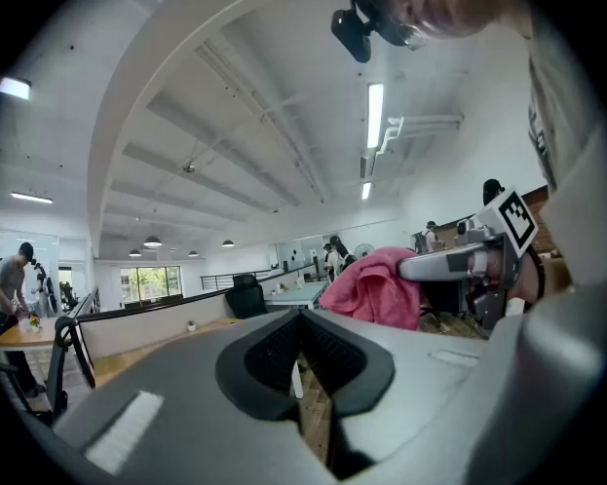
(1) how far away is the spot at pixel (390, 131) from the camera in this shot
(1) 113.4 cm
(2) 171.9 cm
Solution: (2)
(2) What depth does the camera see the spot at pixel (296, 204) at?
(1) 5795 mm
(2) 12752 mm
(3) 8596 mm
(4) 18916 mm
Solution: (1)
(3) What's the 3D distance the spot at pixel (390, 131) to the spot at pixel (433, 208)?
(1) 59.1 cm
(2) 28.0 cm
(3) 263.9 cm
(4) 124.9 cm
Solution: (3)
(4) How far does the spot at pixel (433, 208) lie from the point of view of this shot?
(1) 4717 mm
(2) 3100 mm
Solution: (2)
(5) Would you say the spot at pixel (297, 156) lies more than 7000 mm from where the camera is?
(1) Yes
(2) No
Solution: (2)
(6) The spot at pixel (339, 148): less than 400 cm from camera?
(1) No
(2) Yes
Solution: (2)
